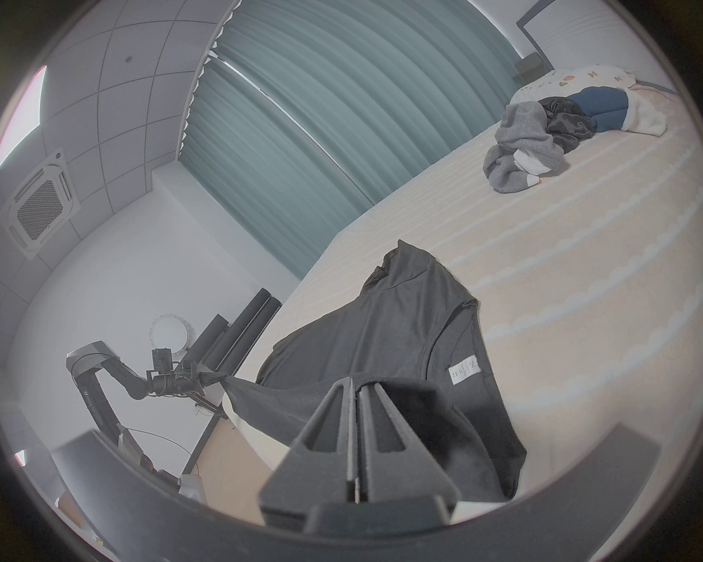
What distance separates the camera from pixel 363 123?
1226 millimetres

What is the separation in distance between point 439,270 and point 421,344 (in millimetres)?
126

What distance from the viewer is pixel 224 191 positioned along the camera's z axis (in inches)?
81.89

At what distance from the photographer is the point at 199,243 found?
2.017 metres

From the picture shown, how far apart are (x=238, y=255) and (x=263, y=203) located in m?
0.772

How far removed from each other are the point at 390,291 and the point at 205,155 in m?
2.928

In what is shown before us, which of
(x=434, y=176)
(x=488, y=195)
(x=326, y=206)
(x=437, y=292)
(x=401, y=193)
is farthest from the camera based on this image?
(x=326, y=206)

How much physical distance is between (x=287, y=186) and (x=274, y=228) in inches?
24.66

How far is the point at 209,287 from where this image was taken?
6.693 ft

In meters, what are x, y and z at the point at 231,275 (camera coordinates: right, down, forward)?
(-1.551, -0.069, 2.225)

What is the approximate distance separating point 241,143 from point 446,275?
2.386 metres

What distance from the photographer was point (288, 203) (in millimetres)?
1965

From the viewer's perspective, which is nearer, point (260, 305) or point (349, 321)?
point (349, 321)

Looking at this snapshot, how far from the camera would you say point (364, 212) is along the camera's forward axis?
1.741 metres

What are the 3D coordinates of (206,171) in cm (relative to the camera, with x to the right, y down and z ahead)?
(-194.0, -147.2, 194.0)

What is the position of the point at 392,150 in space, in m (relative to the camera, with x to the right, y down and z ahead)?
(0.331, -1.029, 1.303)

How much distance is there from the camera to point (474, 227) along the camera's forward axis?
30.8cm

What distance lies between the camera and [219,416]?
5.563 ft

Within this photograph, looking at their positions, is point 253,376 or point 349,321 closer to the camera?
point 349,321

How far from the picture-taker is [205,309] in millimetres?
1965

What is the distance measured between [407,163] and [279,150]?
4.035 feet

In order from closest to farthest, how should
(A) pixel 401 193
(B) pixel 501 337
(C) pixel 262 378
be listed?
(B) pixel 501 337 < (C) pixel 262 378 < (A) pixel 401 193
